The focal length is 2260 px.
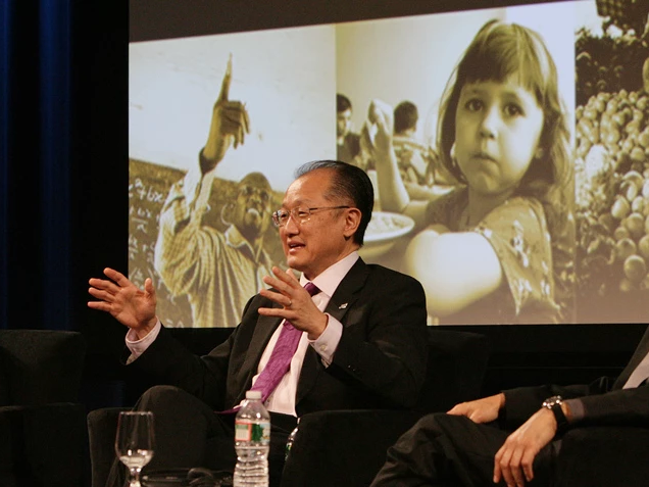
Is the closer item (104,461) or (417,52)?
(104,461)

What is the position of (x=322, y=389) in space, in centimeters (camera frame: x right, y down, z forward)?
(0, 37, 568)

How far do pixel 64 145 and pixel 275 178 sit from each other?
1.20 metres

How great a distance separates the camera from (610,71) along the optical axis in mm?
8132

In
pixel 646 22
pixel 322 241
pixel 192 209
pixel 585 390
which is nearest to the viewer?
pixel 585 390

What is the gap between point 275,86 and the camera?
30.4 ft

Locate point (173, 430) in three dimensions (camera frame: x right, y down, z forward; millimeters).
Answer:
(-355, 440, 5312)

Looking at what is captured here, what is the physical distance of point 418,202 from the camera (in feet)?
28.5

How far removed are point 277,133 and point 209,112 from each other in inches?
15.8

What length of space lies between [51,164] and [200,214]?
2.87 ft

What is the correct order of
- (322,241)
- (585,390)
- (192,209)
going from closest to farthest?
1. (585,390)
2. (322,241)
3. (192,209)

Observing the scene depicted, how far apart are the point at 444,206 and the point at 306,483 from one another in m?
3.76

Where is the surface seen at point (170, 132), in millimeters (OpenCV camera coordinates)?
(-657, -476, 9641)

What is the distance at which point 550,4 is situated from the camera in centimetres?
829

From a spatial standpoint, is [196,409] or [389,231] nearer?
[196,409]

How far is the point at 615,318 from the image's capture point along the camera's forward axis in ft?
26.8

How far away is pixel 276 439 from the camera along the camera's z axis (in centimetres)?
552

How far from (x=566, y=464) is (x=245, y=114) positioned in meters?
5.44

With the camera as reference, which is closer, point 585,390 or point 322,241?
point 585,390

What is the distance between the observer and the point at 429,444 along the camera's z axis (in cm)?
442

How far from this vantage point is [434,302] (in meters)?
8.72

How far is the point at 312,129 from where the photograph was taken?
9094 mm

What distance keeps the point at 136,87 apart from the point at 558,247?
2.35 m
